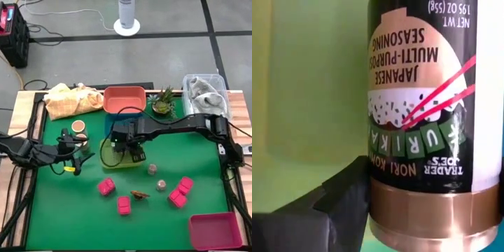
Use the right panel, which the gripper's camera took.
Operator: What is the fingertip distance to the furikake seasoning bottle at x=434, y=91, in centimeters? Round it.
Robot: It measures 4 centimeters.
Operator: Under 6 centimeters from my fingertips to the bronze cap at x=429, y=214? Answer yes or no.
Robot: yes
